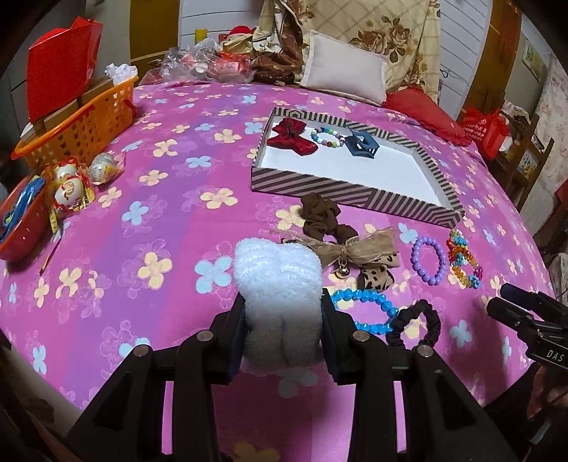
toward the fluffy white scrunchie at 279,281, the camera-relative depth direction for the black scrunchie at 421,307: closer
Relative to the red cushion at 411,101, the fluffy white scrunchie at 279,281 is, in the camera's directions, 21 in left, 24 in down and 23 in back.
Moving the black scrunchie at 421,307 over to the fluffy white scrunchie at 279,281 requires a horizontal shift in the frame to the left.
